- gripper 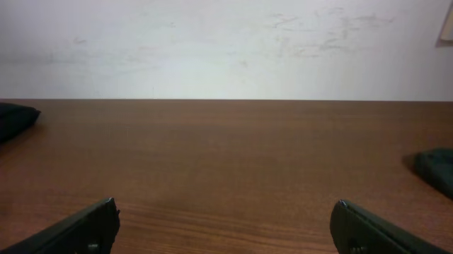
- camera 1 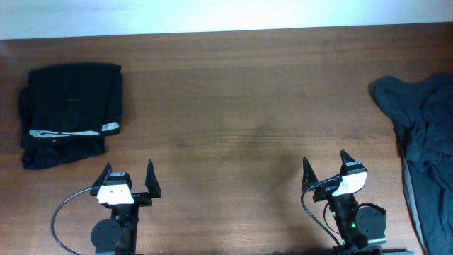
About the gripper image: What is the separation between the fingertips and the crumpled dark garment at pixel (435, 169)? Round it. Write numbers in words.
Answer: thirty-seven centimetres
